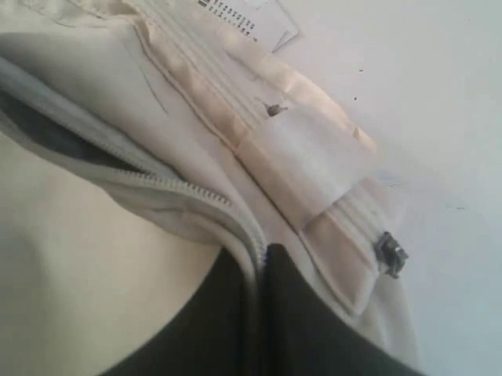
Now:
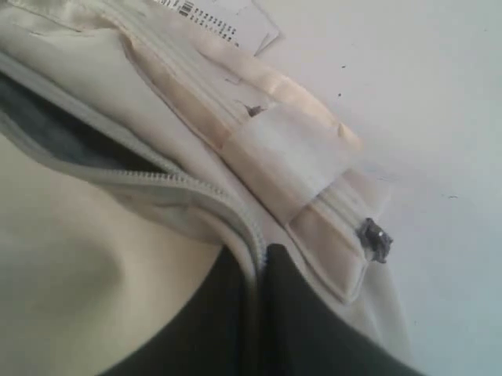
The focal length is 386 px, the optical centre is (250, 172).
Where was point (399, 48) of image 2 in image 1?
[413, 54]
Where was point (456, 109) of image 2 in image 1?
[466, 119]
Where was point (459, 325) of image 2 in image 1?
[455, 335]
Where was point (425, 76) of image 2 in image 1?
[437, 84]
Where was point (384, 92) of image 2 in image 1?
[396, 97]
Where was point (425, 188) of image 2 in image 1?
[430, 197]
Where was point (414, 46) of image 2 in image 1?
[428, 53]
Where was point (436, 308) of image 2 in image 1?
[434, 317]
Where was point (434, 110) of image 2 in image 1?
[443, 119]
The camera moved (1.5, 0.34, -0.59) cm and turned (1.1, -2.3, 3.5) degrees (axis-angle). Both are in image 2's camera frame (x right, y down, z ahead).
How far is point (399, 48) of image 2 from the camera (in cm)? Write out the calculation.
In image 1: (413, 54)
Lens distortion: small
Corrected for the turn = (413, 54) rotated by (-1.1, 2.3, -3.5) degrees = (423, 50)
Parallax in x = 423 − 399 = 24 px
Pixels from centre = 423 − 250 = 173 px
Depth = (focal length × move right − pixels from centre × move ahead) / parallax = (386 × 1.5 − 173 × (-0.59)) / 24 = (579 − (-102.07)) / 24 = 681.07 / 24 = 28.4 cm
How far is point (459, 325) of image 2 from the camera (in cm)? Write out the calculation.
In image 1: (455, 335)
Lens distortion: small
Corrected for the turn = (455, 335) rotated by (-1.1, 2.3, -3.5) degrees = (487, 334)
Parallax in x = 487 − 459 = 28 px
Pixels from centre = 487 − 250 = 237 px
Depth = (focal length × move right − pixels from centre × move ahead) / parallax = (386 × 1.5 − 237 × (-0.59)) / 28 = (579 − (-139.83)) / 28 = 718.83 / 28 = 25.7 cm
